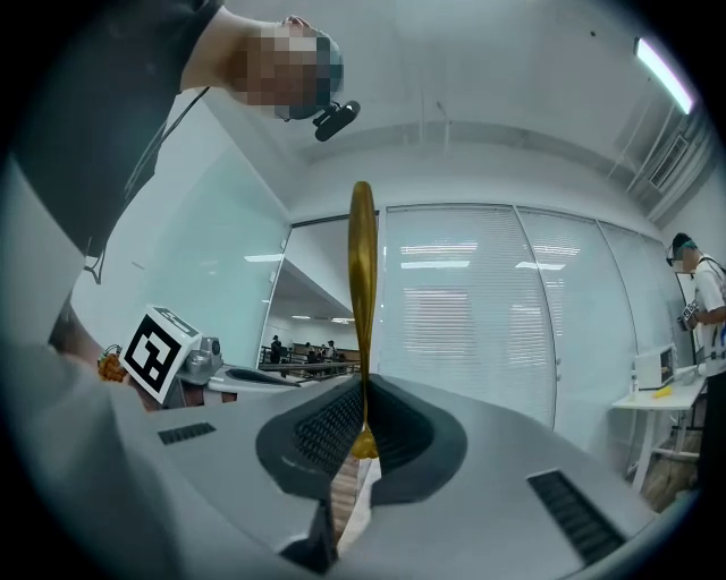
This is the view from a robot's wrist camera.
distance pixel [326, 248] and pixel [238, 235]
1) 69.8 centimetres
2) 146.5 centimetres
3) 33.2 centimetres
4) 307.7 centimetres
2)
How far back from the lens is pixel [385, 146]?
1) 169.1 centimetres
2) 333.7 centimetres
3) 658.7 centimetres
1)
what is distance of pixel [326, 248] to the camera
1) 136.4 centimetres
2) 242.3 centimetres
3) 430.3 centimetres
2)
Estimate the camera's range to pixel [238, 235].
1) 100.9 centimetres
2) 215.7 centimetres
1)
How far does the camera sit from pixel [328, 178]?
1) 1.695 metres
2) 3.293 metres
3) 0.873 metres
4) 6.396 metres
1)
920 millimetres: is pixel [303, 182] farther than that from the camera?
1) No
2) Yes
2)
